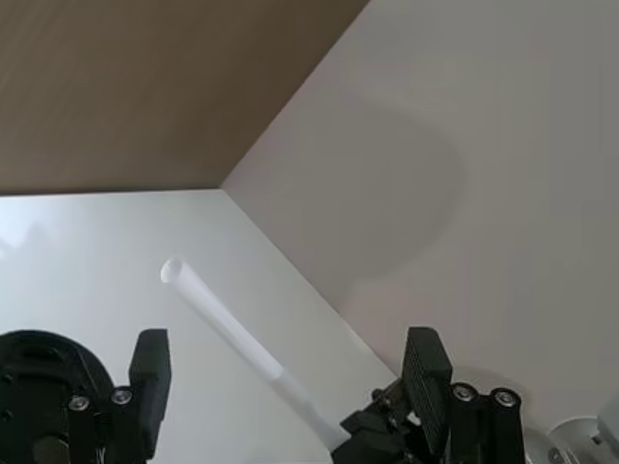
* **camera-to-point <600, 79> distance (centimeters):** 63.4
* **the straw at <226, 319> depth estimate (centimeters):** 57.7
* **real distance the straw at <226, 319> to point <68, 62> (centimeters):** 28.4
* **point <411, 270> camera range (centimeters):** 74.8
